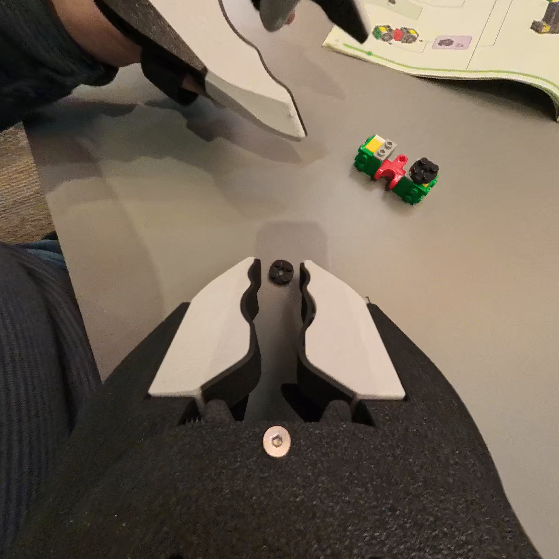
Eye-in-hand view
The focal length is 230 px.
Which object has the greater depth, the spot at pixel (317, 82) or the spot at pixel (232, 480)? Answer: the spot at pixel (317, 82)
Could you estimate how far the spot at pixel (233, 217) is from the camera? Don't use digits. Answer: one hundred sixty-six millimetres
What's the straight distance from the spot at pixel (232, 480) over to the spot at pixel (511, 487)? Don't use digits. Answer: one hundred sixty-eight millimetres
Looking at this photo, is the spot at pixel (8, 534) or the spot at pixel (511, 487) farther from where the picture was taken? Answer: the spot at pixel (511, 487)
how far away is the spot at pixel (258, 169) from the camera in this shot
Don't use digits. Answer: one hundred seventy-five millimetres
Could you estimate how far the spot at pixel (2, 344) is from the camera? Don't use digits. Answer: one hundred thirteen millimetres
